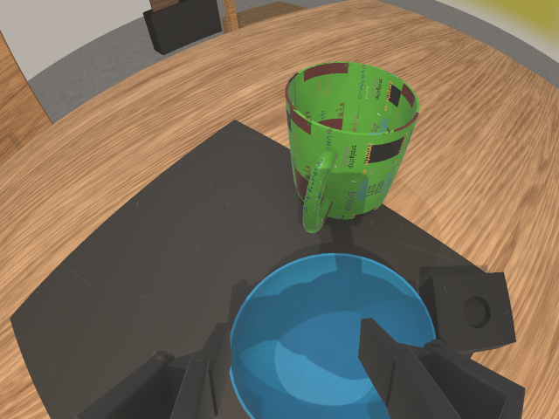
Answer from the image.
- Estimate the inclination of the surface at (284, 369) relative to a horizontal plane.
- about 0 deg
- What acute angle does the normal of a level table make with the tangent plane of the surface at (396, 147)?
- about 1 deg
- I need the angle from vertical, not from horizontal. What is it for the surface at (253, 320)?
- about 25 deg
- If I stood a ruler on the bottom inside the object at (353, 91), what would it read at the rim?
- about 0.094 metres
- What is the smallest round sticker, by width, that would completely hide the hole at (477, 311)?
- about 0.025 metres
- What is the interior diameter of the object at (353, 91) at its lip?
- about 0.096 metres
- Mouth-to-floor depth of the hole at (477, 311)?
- about 0.007 metres
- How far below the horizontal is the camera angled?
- about 55 deg
